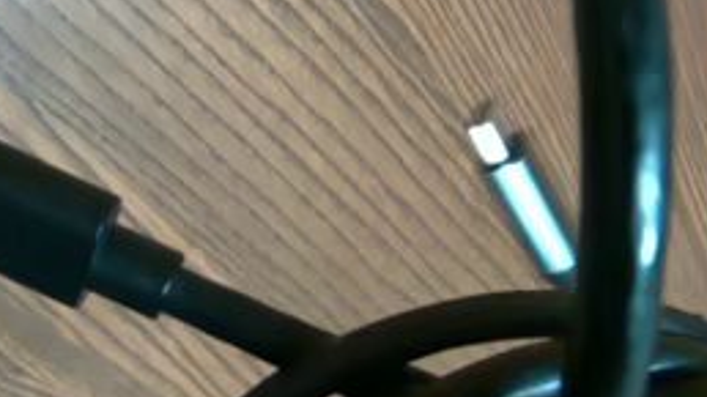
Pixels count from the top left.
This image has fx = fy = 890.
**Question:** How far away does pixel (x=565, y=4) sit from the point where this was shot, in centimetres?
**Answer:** 42.1

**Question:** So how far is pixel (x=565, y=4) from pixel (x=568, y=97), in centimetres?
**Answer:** 4.4

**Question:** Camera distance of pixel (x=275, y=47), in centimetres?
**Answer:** 32.7

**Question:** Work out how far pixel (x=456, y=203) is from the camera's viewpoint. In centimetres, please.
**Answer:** 41.6

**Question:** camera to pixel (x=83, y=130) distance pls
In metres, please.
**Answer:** 0.286

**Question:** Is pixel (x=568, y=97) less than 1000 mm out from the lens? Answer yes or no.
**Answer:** yes

